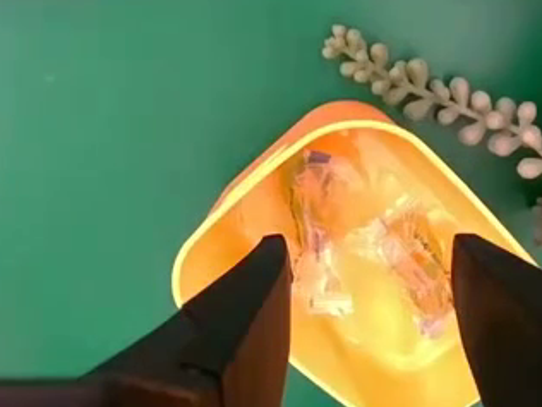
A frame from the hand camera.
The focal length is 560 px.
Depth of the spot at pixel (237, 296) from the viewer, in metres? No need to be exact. Roughly 0.08m from the viewpoint.
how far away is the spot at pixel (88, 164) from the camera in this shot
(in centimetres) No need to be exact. Roughly 24cm from the viewpoint.
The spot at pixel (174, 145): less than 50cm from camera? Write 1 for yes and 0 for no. 1
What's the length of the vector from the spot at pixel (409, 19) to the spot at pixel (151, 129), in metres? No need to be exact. Roughly 0.11m.
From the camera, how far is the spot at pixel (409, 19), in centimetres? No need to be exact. Roughly 21cm from the viewpoint.
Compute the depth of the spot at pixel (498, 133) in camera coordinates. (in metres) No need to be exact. Looks like 0.21m.
